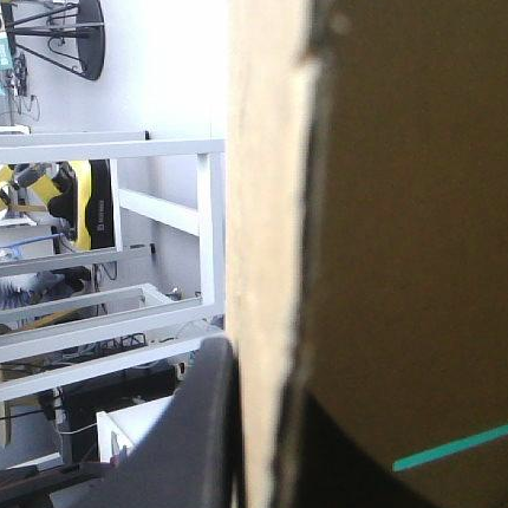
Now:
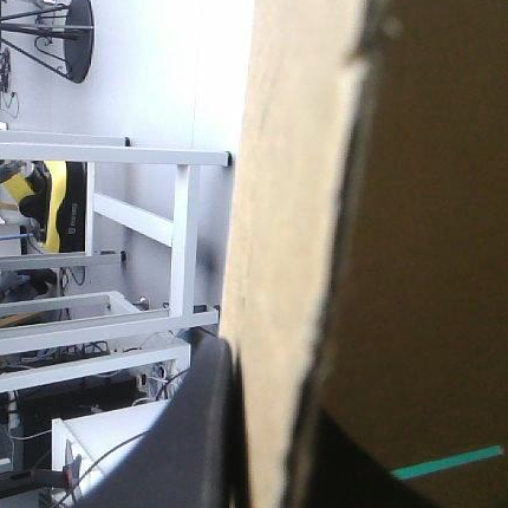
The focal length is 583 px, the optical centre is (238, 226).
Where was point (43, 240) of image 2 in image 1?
[74, 238]
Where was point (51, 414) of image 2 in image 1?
[95, 407]
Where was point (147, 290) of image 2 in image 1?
[179, 280]
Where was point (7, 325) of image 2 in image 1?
[47, 324]
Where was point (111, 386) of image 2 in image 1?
[151, 377]
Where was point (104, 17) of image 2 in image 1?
[113, 12]
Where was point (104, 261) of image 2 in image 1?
[135, 255]
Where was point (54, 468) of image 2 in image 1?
[102, 460]
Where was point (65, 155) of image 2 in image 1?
[86, 154]
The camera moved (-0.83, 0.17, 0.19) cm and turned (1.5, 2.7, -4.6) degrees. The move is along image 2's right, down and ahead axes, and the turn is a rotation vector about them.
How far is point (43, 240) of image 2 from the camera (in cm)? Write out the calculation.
Match in image 1: (74, 238)
Lens distortion: small
With the camera's turn undone = (74, 238) rotated by (-1.5, -2.7, 4.6) degrees = (43, 239)
Shift in y = 239 - 240 = -1 px, too small to triangulate
Estimated depth ≈ 343.2 cm
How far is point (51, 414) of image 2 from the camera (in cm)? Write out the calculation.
Match in image 1: (95, 407)
Lens distortion: small
With the camera's turn undone = (95, 407) rotated by (-1.5, -2.7, 4.6) degrees = (49, 413)
Shift in x = 49 - 51 = -2 px, too small to triangulate
Estimated depth ≈ 203.1 cm
